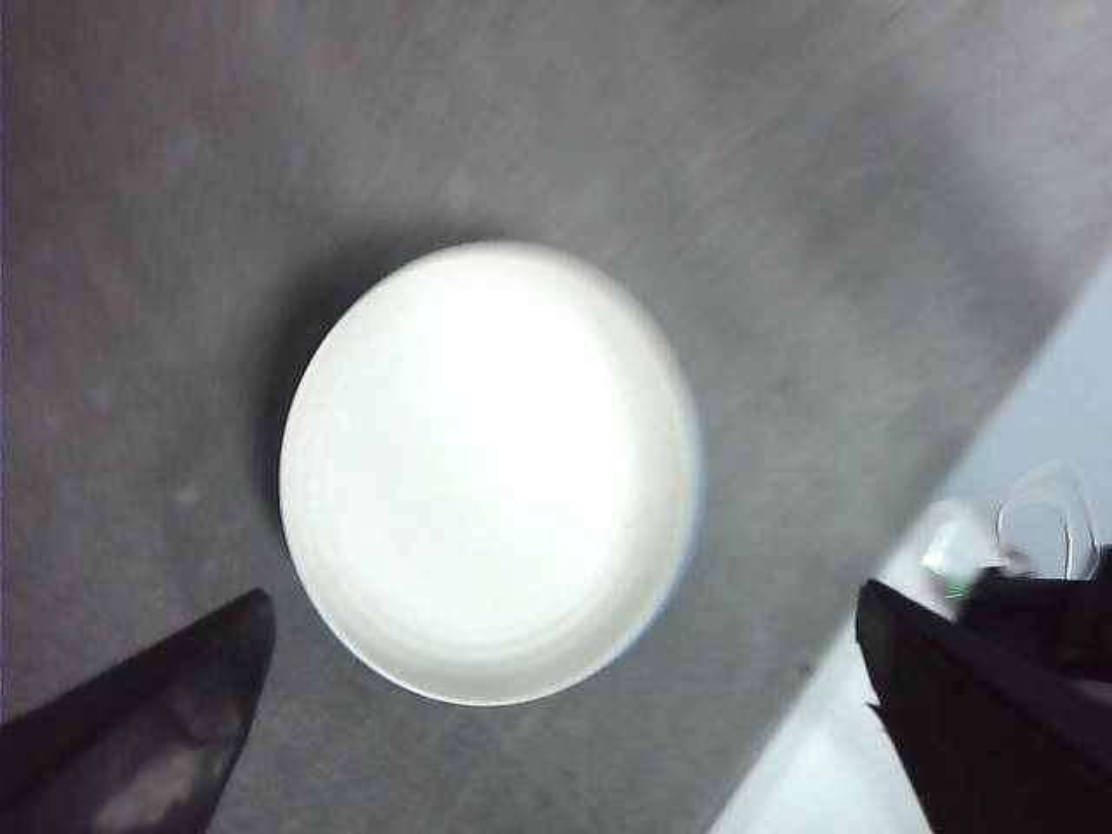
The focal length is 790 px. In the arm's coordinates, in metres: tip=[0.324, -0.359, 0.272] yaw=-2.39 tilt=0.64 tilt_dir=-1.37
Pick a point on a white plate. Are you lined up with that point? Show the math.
White plate: pixel (492, 469)
Spot straight below the gripper: (374, 575)
Error right in the picture ≈ 0.054 m
Error up in the picture ≈ 0.049 m
Picture right, in the arm's axes = (cos(yaw), sin(yaw)) = (cos(-2.39), sin(-2.39)) = (-0.731, -0.683)
Picture up, in the arm's axes = (-sin(yaw), cos(yaw)) = (0.683, -0.731)
Move = error right × picture right + error up × picture up = 0.054 × (-0.731, -0.683) + 0.049 × (0.683, -0.731) = (-0.006, -0.073) m
New position = tip + move = (0.324, -0.359) + (-0.006, -0.073) = (0.318, -0.432) m
Distance to move = √((-0.006)² + (-0.073)²) = 0.073 m
Lined up (within 0.02 m)? 0.073 ≥ 0.02, so no
